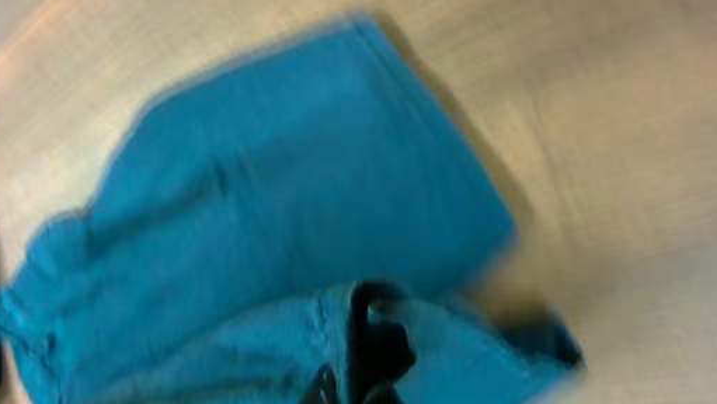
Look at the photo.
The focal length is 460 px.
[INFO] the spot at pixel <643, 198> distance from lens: 23.3 cm
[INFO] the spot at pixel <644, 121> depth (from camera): 23.3 cm
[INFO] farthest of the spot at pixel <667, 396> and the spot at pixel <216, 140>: The spot at pixel <216, 140>
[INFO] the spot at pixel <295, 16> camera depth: 32.3 cm
